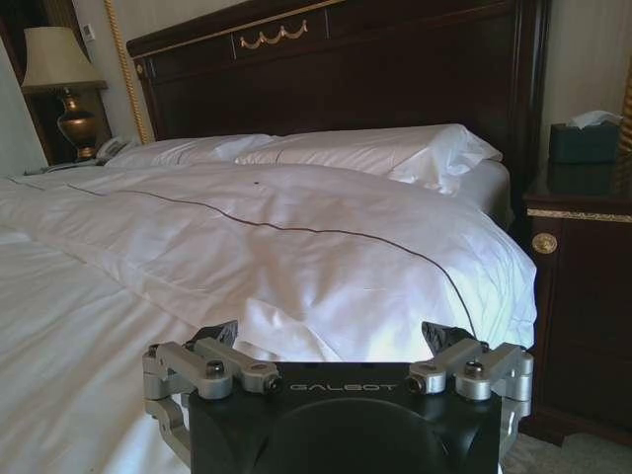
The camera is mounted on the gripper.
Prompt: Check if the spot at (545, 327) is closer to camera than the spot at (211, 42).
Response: yes

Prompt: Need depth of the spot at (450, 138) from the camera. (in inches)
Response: roughly 40.5 inches

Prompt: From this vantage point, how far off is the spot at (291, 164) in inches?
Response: roughly 33.6 inches

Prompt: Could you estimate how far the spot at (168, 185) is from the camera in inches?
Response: roughly 33.7 inches

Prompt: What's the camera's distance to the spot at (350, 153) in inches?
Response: roughly 40.7 inches

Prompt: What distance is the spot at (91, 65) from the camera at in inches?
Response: roughly 88.3 inches

